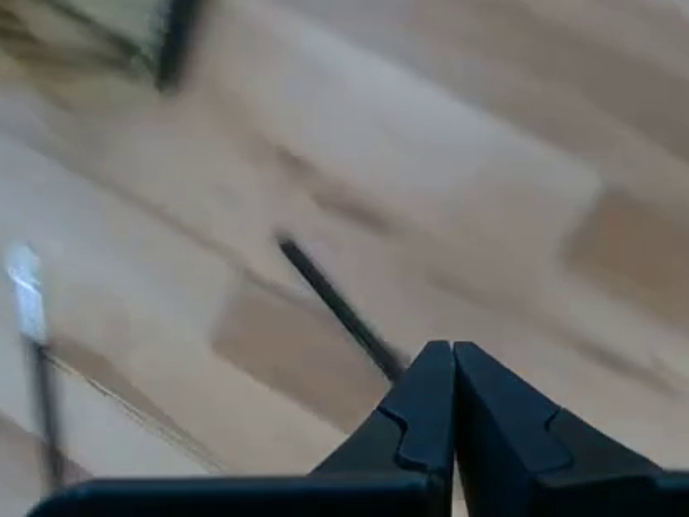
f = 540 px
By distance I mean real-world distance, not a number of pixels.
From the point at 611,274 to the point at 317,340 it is 4 inches.
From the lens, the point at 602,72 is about 6 inches away.
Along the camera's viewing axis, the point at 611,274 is 7 inches out.
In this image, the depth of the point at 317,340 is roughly 8 inches.
